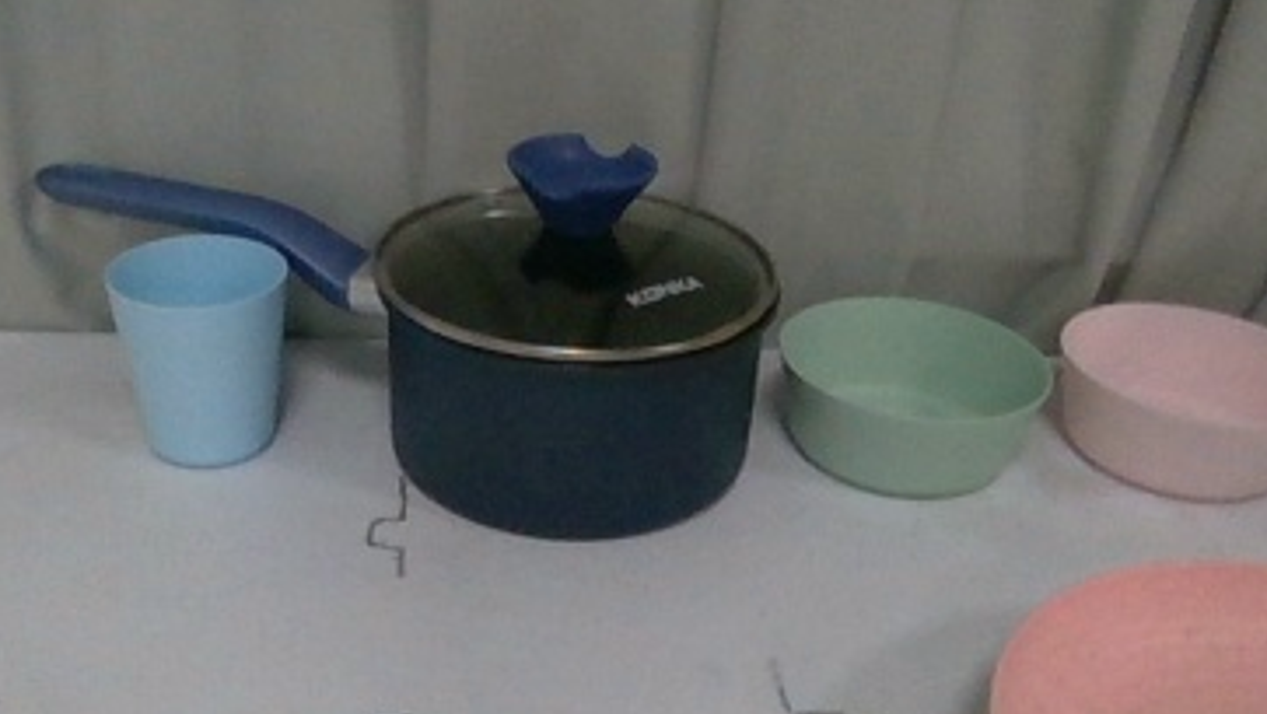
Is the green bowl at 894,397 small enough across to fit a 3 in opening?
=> no
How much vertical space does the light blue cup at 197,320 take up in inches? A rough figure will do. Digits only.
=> 3
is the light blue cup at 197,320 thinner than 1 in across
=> no
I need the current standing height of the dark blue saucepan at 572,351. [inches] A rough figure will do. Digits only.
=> 5
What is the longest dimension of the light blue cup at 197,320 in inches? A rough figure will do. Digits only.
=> 4
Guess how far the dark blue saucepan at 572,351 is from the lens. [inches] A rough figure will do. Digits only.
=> 21
